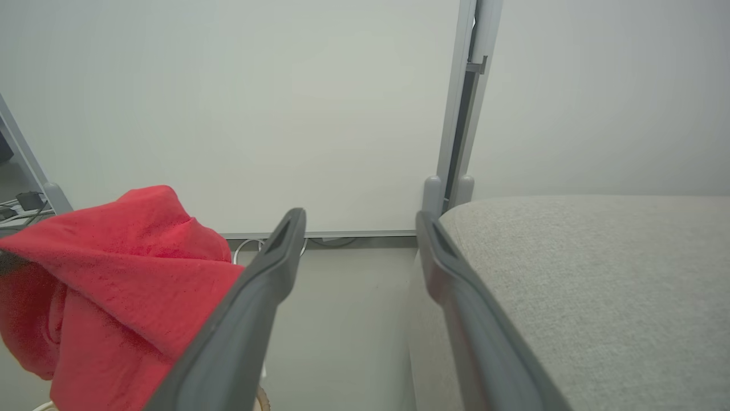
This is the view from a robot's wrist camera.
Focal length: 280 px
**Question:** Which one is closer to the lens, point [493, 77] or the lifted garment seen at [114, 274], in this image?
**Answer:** The lifted garment seen at [114, 274].

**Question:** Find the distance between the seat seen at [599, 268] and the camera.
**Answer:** 239 millimeters.

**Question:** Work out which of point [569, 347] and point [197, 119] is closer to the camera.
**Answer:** Point [569, 347].

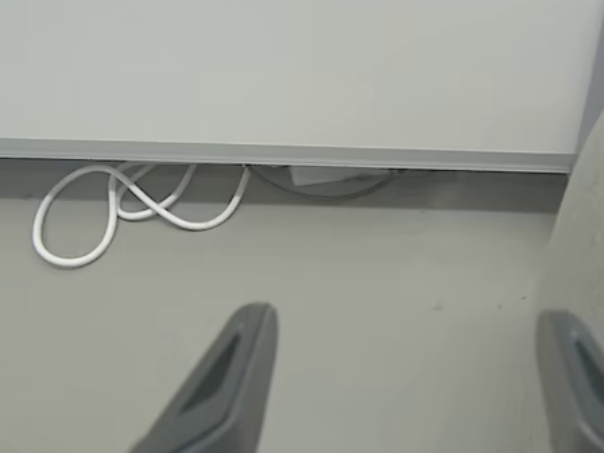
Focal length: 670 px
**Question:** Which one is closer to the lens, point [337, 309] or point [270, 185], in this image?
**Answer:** Point [337, 309].

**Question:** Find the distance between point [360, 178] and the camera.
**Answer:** 699 millimeters.

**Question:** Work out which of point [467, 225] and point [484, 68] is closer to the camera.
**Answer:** Point [484, 68].

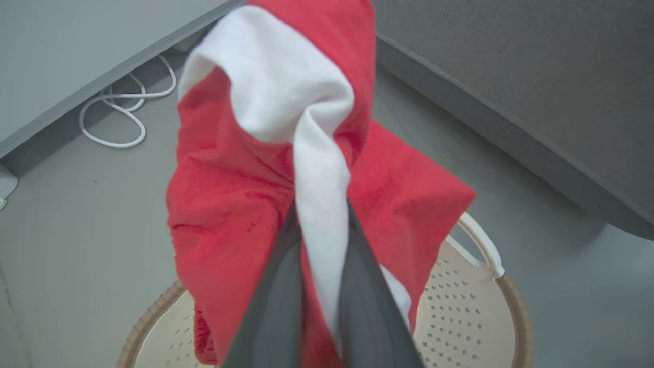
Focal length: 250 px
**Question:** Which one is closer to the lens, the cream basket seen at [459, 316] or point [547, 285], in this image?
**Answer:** The cream basket seen at [459, 316].

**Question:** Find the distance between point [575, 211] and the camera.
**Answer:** 375 millimeters.

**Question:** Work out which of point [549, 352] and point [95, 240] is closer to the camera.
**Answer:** Point [549, 352].

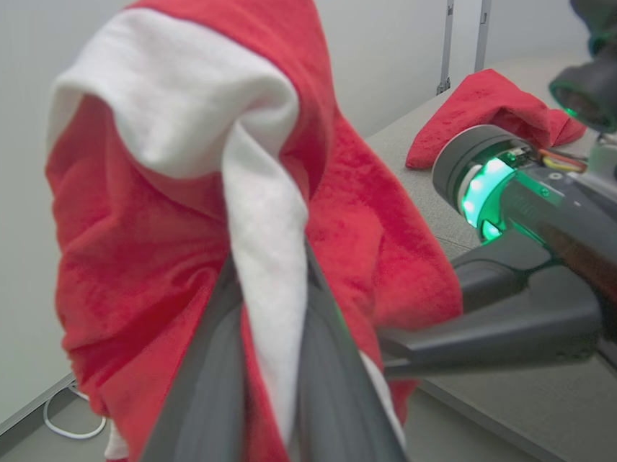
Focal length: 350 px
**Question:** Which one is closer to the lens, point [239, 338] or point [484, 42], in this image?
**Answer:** Point [239, 338].

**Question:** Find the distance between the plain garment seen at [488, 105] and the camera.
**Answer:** 431 millimeters.

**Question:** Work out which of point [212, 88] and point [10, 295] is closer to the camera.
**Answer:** Point [212, 88].

